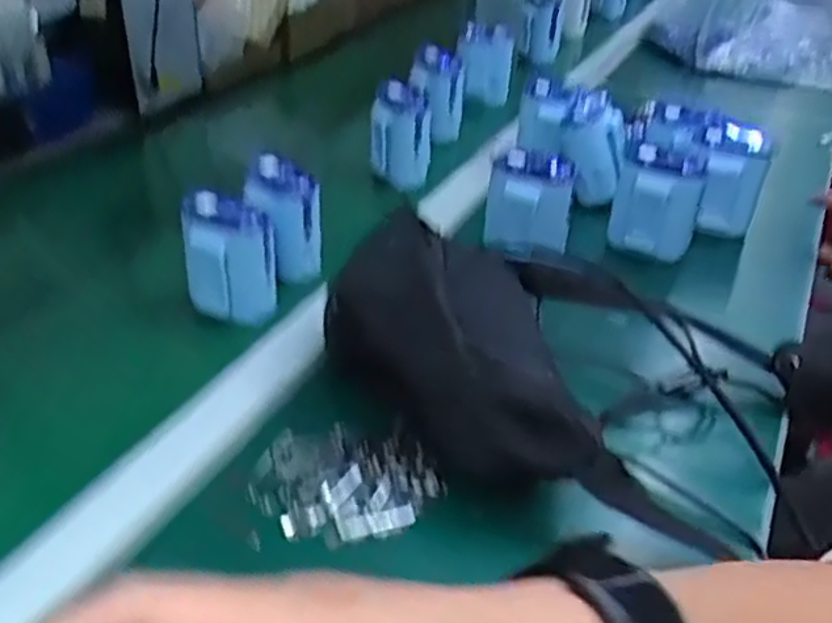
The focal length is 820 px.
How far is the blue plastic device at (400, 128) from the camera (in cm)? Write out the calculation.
Endpoints: (400, 81), (400, 192)
Real size ≈ 11.0 cm
Size in the image = 192 - 81 = 111 px
Distance from the camera = focal length · real size / size in the image = 820 · 11.0 / 111 = 81.3 cm
